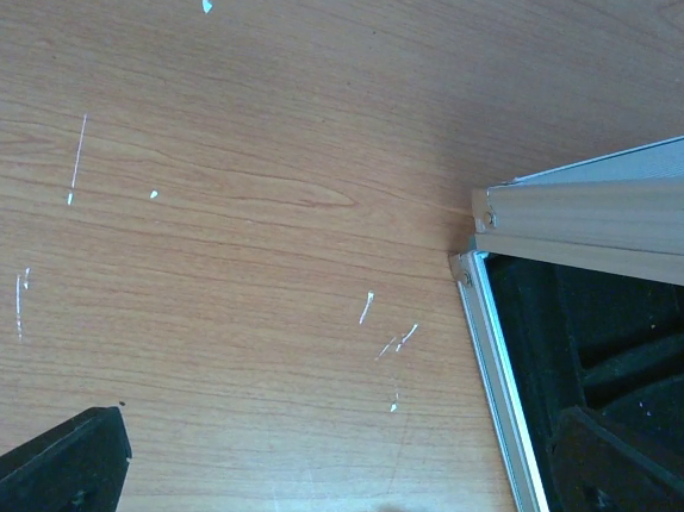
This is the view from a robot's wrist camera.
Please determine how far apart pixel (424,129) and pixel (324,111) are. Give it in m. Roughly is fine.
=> 0.06 meters.
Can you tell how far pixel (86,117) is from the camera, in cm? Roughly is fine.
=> 23 centimeters.
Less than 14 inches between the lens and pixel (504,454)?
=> Yes.
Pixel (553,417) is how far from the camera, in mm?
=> 262 millimeters.
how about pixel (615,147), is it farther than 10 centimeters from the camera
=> Yes.
